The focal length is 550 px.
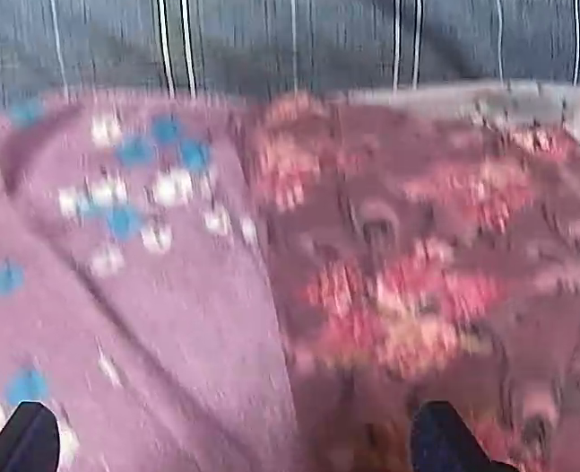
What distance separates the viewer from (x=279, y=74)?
1.159ft

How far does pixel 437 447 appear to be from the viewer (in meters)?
0.10

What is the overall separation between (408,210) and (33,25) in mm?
256

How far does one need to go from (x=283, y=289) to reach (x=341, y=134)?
0.11m

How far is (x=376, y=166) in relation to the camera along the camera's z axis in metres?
0.29

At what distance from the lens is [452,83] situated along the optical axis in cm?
36.9

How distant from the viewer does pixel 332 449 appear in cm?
18.9

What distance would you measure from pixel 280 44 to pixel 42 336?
229mm

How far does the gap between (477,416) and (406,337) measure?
4.2 cm

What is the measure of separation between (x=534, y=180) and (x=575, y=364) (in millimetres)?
114

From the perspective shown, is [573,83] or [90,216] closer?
[90,216]

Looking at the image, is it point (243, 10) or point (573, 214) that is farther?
point (243, 10)

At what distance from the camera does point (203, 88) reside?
34.8 cm

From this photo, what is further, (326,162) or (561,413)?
(326,162)

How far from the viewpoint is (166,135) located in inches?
13.43

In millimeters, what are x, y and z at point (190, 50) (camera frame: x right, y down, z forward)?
(-62, -119, 336)

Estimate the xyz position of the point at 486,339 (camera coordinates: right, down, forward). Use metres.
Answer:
(0.077, 0.039, 0.204)

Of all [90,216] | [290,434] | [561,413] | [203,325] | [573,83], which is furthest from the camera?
[573,83]

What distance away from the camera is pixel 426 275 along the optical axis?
0.758 ft

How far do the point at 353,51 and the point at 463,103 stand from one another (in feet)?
0.28

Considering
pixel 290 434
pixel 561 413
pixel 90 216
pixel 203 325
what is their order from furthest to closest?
pixel 90 216 > pixel 203 325 > pixel 290 434 > pixel 561 413

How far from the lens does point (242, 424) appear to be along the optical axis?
0.22 m

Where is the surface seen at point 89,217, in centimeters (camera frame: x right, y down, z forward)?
(-11.9, -1.2, 31.4)
